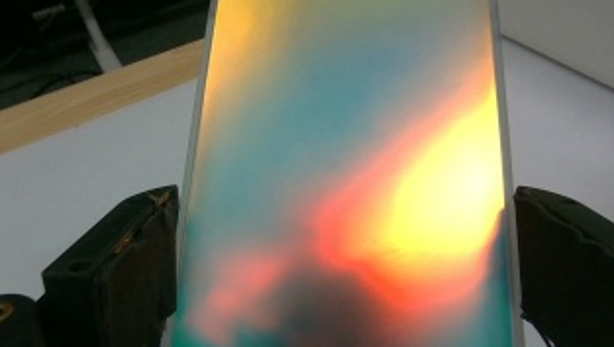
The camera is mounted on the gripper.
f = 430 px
**Work out how far the spot at pixel column 409, row 120 is from the camera's viewpoint. Measure in m.**
0.096

**Work out how far the spot at pixel column 285, row 269 is from the camera's viewpoint. Measure in m.**
0.088

**Work out how far the spot at pixel column 381, row 293 is from the camera's viewpoint. Measure in m.**
0.086

**Work out how far the spot at pixel column 206, row 344 is from the camera's viewpoint. Measure in m.**
0.086

**Work out how far the spot at pixel column 303, row 65 is from the camera's viewpoint. Measure in m.**
0.102

**Work out how far the spot at pixel column 61, row 234 is from the camera's viewpoint. Measure in m.**
0.267

**camera to the spot at pixel column 295, row 271 distance pls
Measure in m.**
0.088

